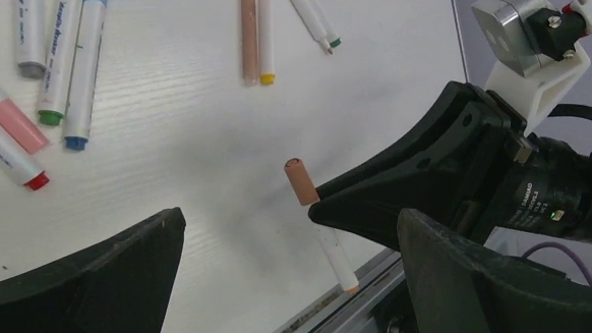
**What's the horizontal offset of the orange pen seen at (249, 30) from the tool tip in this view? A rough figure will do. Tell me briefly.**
Approximately 4 centimetres left.

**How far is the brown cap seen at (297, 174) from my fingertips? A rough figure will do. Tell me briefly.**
Approximately 10 centimetres.

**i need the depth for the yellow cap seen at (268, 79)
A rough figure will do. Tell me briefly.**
About 33 centimetres from the camera.

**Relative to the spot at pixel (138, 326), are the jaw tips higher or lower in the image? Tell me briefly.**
The jaw tips are higher in the image.

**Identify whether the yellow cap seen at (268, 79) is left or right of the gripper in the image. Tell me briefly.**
Should be left.

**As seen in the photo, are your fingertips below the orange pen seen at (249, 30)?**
Yes.

